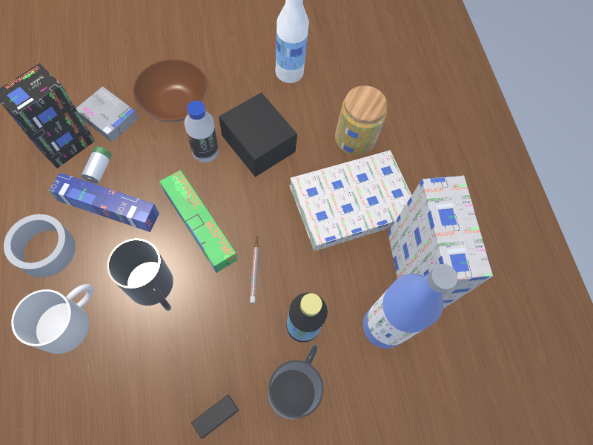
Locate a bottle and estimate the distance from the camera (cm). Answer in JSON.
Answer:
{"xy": [408, 306], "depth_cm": 62.9}

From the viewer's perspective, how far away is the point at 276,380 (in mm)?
786

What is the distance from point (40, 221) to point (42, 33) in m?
0.461

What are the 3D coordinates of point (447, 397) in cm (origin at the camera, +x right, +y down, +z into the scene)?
(24.7, 28.7, 79.5)

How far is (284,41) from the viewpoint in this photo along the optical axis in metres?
0.915

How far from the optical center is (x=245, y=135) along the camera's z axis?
2.914 ft

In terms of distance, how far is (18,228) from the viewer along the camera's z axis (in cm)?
81.2

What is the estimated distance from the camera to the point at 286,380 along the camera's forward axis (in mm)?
786

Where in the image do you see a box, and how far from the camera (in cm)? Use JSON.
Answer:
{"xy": [107, 113], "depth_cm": 93.2}

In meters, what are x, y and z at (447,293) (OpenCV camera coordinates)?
(0.224, 0.105, 0.720)

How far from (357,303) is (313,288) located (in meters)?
0.080

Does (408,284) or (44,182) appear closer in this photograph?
(408,284)

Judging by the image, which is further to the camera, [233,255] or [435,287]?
[233,255]

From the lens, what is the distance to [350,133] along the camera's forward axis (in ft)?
2.933

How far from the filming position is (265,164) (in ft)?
2.997

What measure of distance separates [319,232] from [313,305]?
0.206 m

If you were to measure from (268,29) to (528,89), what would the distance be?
3.975ft

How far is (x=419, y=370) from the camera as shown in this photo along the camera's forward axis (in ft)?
2.654

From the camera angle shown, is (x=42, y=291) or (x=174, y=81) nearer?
(x=42, y=291)

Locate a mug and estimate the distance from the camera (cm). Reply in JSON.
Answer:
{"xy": [138, 270], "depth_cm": 84.2}
